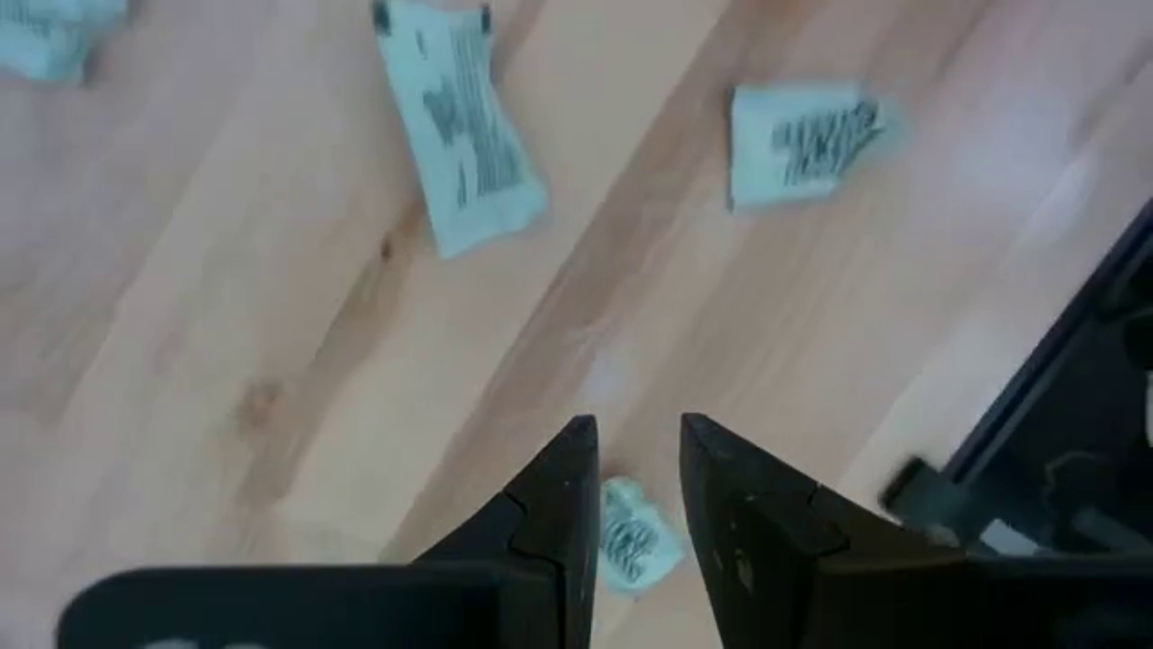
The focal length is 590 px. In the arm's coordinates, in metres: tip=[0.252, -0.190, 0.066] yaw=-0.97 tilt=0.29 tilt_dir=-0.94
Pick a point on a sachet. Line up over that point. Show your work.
Sachet: pixel (635, 543)
Where the gripper would land: (543, 310)
Error right in the picture ≈ 0.031 m
Error up in the picture ≈ -0.091 m
Picture right, in the arm's axes = (cos(yaw), sin(yaw)) = (cos(-0.97), sin(-0.97)) = (0.565, -0.825)
Picture up, in the arm's axes = (-sin(yaw), cos(yaw)) = (0.825, 0.565)
Move = error right · picture right + error up · picture up = 0.031 · (0.565, -0.825) + (-0.091) · (0.825, 0.565) = (-0.058, -0.077) m
Goal = tip + move = (0.252, -0.190) + (-0.058, -0.077) = (0.194, -0.267) m
Distance to move = √((-0.058)² + (-0.077)²) = 0.096 m
Lined up already (within 0.02 m)? 0.096 ≥ 0.02, so no
